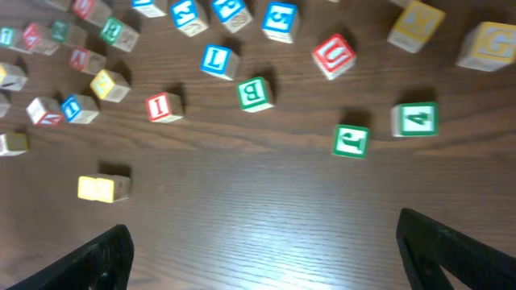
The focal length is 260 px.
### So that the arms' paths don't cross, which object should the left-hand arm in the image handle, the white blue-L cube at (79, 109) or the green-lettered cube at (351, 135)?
the white blue-L cube

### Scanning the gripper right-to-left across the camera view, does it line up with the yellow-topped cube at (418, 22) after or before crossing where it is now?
before

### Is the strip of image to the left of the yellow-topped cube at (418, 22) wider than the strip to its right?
yes

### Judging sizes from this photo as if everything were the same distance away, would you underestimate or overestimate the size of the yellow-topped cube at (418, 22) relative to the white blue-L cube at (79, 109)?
overestimate

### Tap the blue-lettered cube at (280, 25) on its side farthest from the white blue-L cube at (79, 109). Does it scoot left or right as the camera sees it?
left

